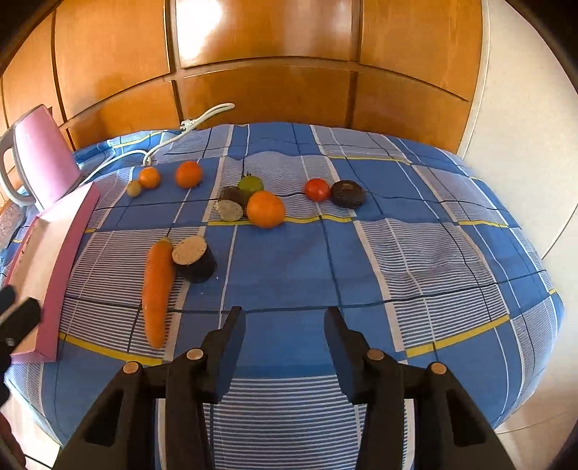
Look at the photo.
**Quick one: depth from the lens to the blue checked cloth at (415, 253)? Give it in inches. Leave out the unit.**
8.1

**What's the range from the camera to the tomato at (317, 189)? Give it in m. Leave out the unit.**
0.250

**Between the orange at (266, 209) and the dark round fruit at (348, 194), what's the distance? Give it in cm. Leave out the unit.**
9.9

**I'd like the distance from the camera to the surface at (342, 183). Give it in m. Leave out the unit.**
0.252

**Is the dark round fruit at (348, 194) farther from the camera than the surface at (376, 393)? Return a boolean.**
True

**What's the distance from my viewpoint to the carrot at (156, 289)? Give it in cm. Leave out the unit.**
15.5

